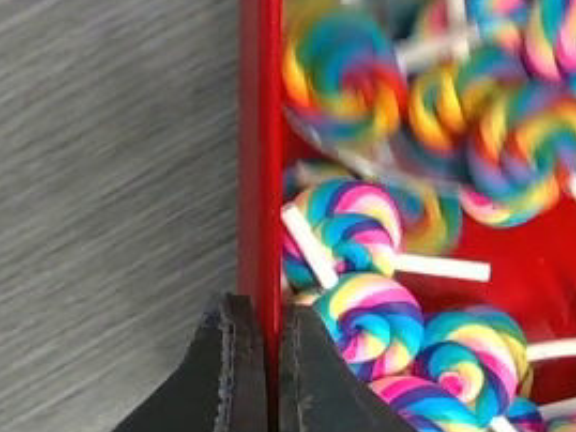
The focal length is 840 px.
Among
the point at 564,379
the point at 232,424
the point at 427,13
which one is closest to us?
the point at 232,424

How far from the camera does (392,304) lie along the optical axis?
0.17 m

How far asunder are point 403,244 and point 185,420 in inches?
3.97

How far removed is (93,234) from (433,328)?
8.2 centimetres

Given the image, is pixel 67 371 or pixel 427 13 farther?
pixel 67 371

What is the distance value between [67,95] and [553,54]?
0.358 ft

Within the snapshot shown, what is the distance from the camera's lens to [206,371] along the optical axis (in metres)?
0.10

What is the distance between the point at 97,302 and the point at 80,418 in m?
0.03

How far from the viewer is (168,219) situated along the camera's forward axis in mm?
200

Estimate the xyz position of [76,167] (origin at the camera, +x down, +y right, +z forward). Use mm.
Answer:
(-11, -50, 198)

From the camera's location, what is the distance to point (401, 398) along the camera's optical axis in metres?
0.17

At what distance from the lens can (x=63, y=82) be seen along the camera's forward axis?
0.647 ft

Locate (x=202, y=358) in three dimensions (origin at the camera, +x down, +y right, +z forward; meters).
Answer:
(0.019, -0.011, 0.110)

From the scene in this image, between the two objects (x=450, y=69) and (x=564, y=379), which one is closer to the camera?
(x=450, y=69)

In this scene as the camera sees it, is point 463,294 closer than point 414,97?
No

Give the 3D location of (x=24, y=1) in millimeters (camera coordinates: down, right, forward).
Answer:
(-50, -62, 196)

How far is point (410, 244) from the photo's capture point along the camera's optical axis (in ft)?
0.60

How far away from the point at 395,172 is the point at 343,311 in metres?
0.03

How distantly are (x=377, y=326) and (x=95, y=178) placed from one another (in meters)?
0.08

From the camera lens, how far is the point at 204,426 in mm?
88

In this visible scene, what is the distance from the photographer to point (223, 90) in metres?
0.20

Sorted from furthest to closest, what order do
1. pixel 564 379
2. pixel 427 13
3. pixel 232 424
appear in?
pixel 564 379 > pixel 427 13 > pixel 232 424

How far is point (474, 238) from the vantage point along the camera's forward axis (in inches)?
7.56
